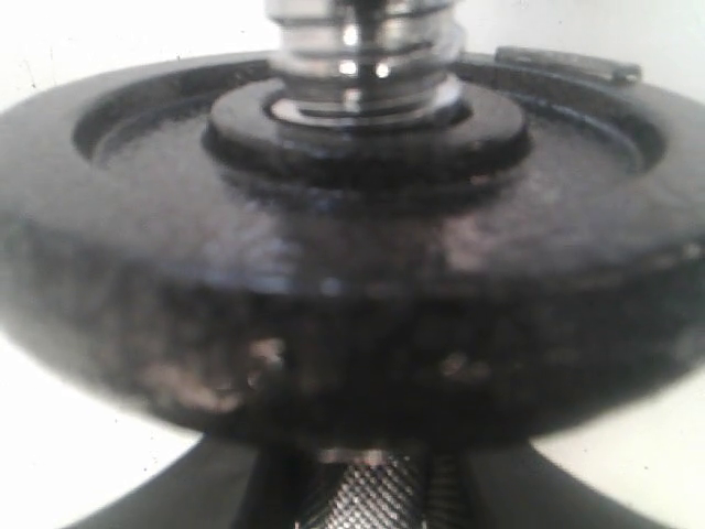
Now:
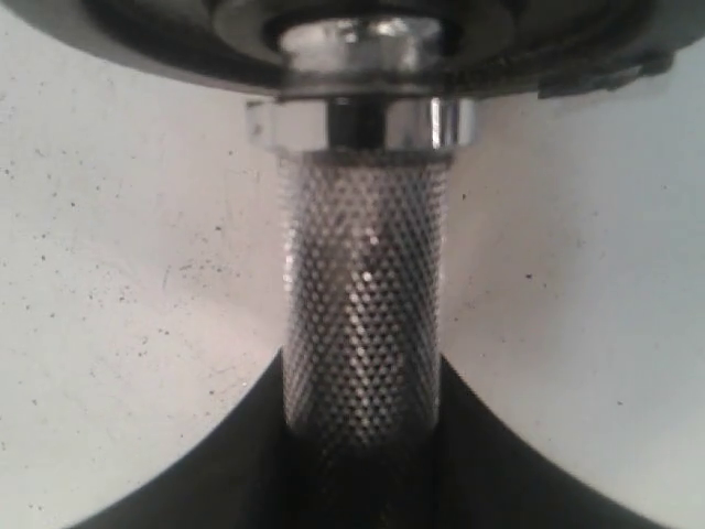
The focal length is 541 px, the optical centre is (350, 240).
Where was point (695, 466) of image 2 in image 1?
[690, 406]
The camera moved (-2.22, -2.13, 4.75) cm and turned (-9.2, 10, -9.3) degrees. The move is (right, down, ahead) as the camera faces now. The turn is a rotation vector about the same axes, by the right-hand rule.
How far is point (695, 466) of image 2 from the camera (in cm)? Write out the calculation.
Same point in image 1: (690, 406)
Lens distortion: small
Corrected for the turn = (690, 406) rotated by (9.2, -10, 9.3) degrees = (540, 344)
Disparity in x = 540 - 695 = -155 px
Pixels from centre = 540 - 350 = 190 px
Depth = (focal length * move right - pixels from centre * move ahead) / disparity = (541 * (-2.22) - 190 * 4.75) / (-155) = (-1201.02 - 902.5) / (-155) = -2103.52 / (-155) = 13.6 cm
